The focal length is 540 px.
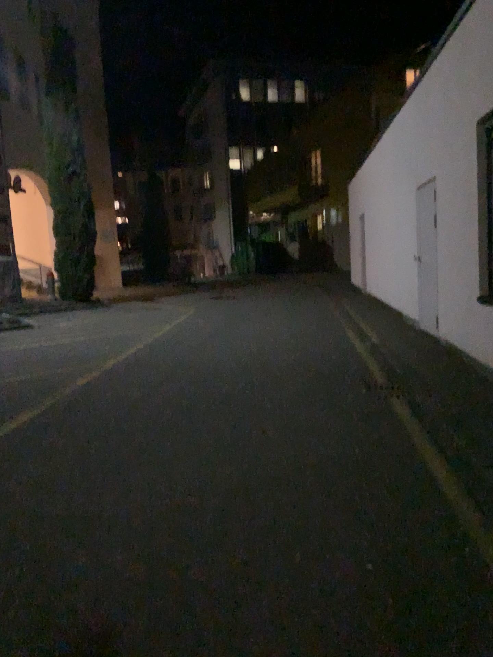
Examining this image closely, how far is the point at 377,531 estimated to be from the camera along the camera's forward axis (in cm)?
268

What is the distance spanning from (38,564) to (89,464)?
1.13 metres

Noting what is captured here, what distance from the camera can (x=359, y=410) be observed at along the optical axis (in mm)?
4594

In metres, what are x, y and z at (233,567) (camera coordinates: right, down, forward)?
(-0.05, 1.10, 2.42)

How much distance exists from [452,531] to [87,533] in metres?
1.83

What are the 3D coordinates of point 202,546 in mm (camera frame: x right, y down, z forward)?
(-204, 1082, 2596)

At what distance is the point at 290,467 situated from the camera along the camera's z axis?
349cm

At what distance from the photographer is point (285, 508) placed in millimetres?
2947

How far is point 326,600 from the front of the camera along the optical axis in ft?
7.17

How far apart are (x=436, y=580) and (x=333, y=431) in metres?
1.86

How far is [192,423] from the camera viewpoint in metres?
4.42

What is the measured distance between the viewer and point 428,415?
14.4ft

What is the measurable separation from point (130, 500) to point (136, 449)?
80cm

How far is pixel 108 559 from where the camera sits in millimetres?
2508

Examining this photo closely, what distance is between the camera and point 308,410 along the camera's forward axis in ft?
15.3

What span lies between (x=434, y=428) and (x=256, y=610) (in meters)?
2.42

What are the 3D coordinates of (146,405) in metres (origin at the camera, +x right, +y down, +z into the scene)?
(-0.91, 0.78, 5.00)
